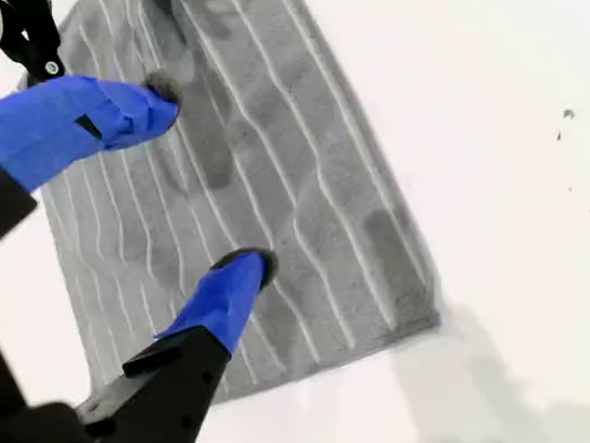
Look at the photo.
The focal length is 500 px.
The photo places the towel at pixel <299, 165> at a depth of 26.2 cm.
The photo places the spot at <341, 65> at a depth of 24.6 cm.
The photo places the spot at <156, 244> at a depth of 33.9 cm.
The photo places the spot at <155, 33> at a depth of 32.6 cm.
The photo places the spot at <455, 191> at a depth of 21.5 cm.
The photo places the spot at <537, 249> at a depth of 19.7 cm.
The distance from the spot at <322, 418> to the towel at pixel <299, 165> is 13.1 cm.
